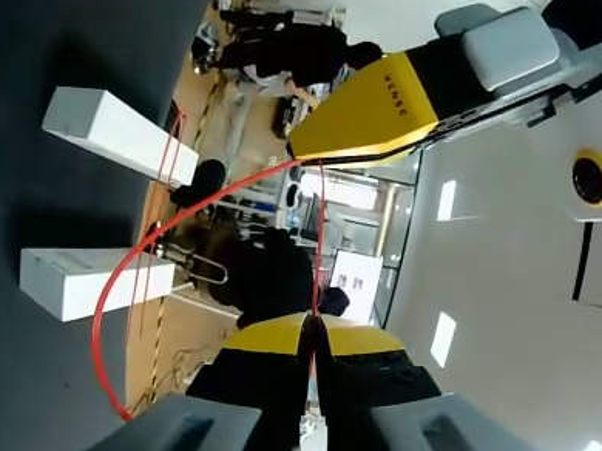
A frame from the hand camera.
the surface at (x=159, y=76) range from camera ... 0.54 m.
the surface at (x=588, y=227) z-depth ... 1.38 m.
the surface at (x=156, y=209) depth estimate ... 1.94 m.
camera range to the surface at (x=238, y=73) ... 2.11 m.
